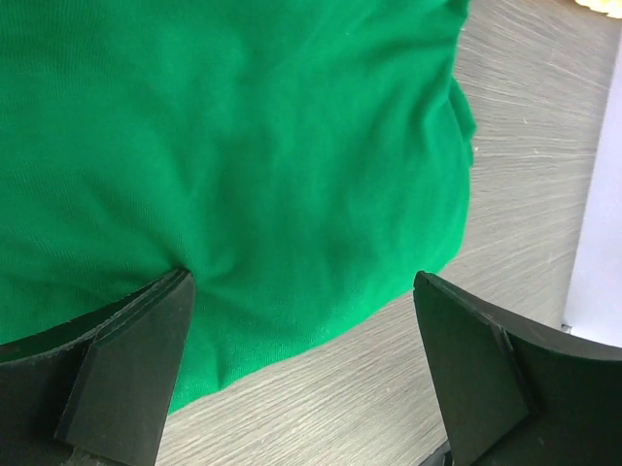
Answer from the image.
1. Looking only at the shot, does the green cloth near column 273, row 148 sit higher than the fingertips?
Yes.
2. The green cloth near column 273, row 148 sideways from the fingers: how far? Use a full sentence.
The lateral offset of the green cloth from the gripper fingertips is 1.2 centimeters to the left.
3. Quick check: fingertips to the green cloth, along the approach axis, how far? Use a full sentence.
Along where the gripper points, the separation between its tips and the green cloth is 4.6 centimeters.
